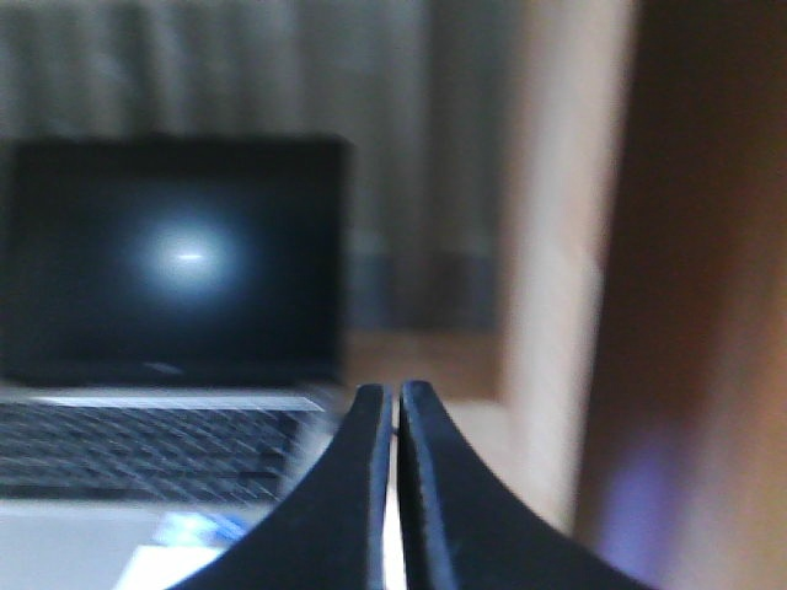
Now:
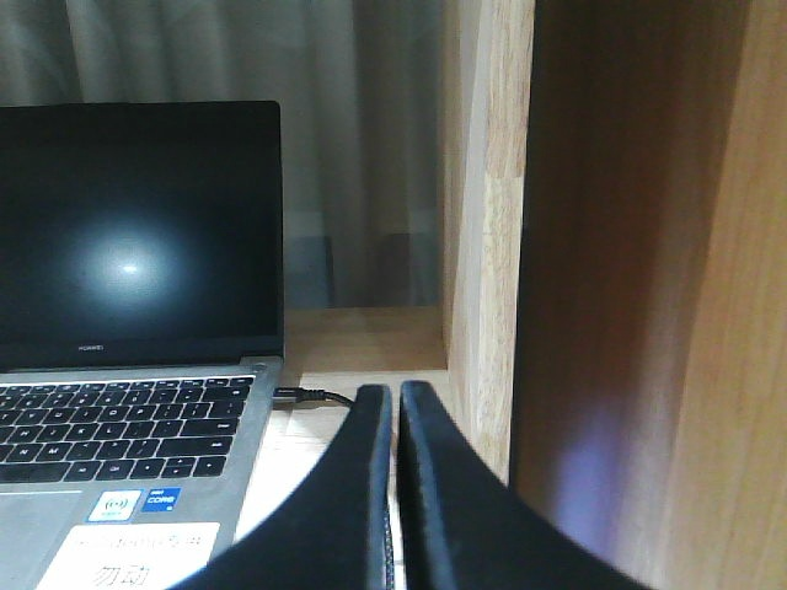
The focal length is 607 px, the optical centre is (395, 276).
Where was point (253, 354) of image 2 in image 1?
[308, 379]
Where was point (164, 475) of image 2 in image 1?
[222, 499]
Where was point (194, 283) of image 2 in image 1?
[257, 305]
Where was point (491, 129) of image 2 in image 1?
[562, 202]
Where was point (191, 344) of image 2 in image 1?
[251, 365]
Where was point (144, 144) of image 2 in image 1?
[216, 169]
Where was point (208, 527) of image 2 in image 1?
hidden
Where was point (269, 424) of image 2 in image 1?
hidden
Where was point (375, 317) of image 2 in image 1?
[430, 344]
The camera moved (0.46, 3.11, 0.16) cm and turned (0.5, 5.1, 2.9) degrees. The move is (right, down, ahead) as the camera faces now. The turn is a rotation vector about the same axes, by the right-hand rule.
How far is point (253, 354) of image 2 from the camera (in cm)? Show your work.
Match in image 1: (308, 379)
Lens distortion: small
Without the rotation = (308, 379) rotated by (-0.5, -5.1, -2.9) degrees = (257, 392)
Disparity in y = 392 - 354 = 38 px
Pixels from centre = 392 - 276 = 116 px
Depth = (focal length · move down - pixels from centre · move ahead) / disparity = (607 · 3.11 - 116 · 0.16) / 38 = (1887.77 - 18.56) / 38 = 1869.21 / 38 = 49.2 cm
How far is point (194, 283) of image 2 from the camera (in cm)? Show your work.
Match in image 1: (257, 305)
Lens distortion: small
Without the rotation = (257, 305) rotated by (-0.5, -5.1, -2.9) degrees = (201, 320)
Disparity in y = 320 - 283 = 37 px
Pixels from centre = 320 - 276 = 44 px
Depth = (focal length · move down - pixels from centre · move ahead) / disparity = (607 · 3.11 - 44 · 0.16) / 37 = (1887.77 - 7.04) / 37 = 1880.73 / 37 = 50.8 cm
